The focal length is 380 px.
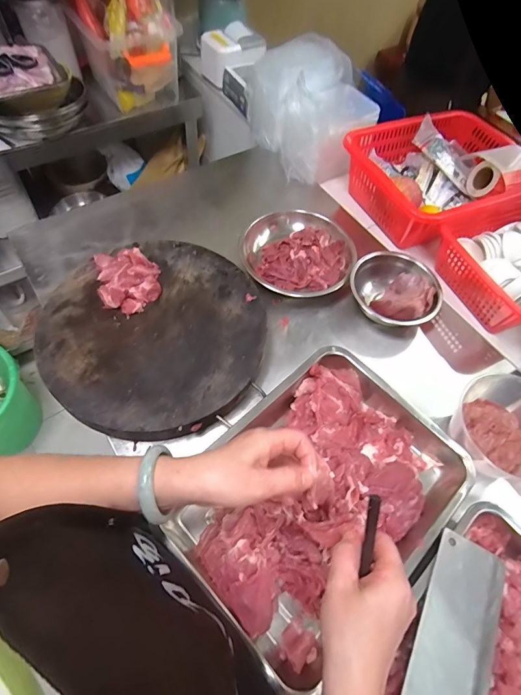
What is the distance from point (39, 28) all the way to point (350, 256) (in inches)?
33.81

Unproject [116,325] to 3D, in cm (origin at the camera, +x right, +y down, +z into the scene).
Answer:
(-21.6, -3.3, 57.4)

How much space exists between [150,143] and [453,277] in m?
0.89

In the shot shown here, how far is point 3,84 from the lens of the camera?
2.393 feet

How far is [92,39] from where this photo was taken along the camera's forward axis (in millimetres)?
783

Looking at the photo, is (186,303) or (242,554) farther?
(186,303)

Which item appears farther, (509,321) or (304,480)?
(509,321)

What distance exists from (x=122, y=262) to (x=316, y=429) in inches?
15.28

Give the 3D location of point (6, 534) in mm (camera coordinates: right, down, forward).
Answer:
(-135, 99, 203)

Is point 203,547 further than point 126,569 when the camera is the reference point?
Yes

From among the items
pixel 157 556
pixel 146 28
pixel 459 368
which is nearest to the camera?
pixel 157 556

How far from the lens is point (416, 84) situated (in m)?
1.22

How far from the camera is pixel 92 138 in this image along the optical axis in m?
0.90

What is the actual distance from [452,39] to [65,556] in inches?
57.76

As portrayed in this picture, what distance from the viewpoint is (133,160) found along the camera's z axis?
111.6cm

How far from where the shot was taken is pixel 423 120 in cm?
75.1

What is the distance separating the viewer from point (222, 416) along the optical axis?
551mm

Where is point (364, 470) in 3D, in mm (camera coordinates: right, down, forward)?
(135, 161, 500)

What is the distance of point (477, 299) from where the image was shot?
0.64 m

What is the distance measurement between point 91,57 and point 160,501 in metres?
0.95

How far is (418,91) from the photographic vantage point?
1.22 metres

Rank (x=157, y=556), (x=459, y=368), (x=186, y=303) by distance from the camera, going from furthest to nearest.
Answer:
(x=459, y=368)
(x=186, y=303)
(x=157, y=556)

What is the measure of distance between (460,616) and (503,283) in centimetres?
46.4
